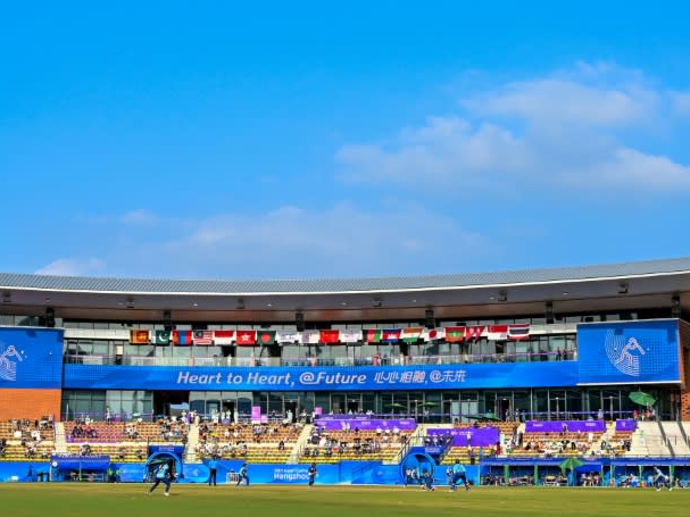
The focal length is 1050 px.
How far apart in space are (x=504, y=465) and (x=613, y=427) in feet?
35.0

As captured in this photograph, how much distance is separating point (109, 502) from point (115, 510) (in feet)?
18.7

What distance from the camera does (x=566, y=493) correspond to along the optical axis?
50.7m

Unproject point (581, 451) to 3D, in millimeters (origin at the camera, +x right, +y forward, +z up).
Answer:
(16724, 74455, -13667)

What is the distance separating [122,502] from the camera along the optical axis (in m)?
36.4

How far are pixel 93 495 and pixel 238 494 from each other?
680cm

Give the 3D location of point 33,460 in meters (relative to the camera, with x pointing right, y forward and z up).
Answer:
(-22.16, 74.83, -14.39)

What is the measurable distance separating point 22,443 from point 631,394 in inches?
1801

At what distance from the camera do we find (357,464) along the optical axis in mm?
73869

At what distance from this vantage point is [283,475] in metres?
75.1

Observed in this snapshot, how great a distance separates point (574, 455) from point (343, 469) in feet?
52.6

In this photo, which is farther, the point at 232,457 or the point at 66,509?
the point at 232,457

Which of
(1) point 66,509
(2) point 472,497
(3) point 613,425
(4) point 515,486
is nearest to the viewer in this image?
(1) point 66,509

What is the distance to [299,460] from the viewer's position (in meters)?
78.3

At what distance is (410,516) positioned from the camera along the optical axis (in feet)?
95.7

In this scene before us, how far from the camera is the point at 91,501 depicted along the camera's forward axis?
121 feet

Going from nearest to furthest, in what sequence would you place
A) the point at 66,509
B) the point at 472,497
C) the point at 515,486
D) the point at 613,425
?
the point at 66,509, the point at 472,497, the point at 515,486, the point at 613,425

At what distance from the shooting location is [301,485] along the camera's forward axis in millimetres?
68302

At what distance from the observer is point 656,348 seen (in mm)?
79815

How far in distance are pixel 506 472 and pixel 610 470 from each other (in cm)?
694

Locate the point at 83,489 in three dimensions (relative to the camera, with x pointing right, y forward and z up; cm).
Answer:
(-1324, 5327, -1168)

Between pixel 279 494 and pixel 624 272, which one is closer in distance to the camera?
pixel 279 494

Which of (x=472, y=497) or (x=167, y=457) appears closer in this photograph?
(x=472, y=497)
